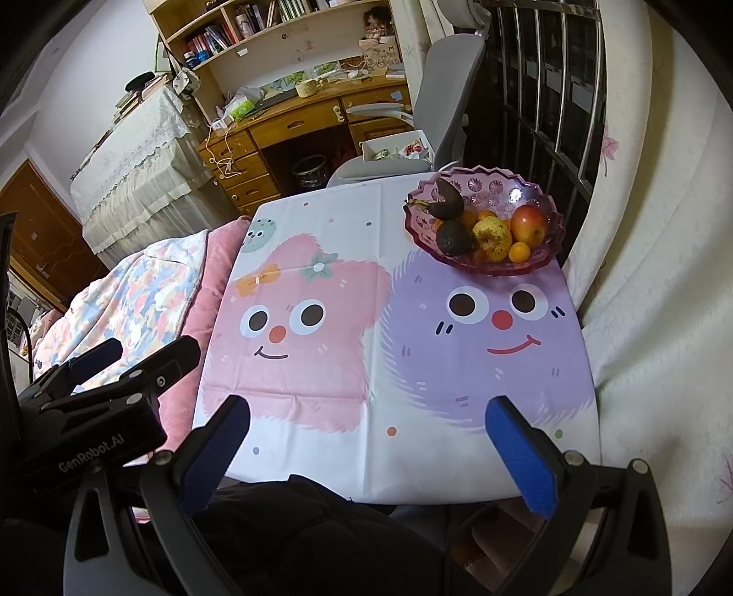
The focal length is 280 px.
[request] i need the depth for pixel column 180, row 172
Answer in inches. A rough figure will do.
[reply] 46 in
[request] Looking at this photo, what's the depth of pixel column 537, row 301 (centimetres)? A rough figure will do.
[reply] 38 cm
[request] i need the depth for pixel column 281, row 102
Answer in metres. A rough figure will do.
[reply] 1.12 m
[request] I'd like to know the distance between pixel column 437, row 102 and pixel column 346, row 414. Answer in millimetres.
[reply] 840 mm
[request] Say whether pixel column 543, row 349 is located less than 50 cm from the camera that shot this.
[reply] yes
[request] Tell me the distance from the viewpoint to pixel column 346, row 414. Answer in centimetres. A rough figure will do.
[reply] 38 cm
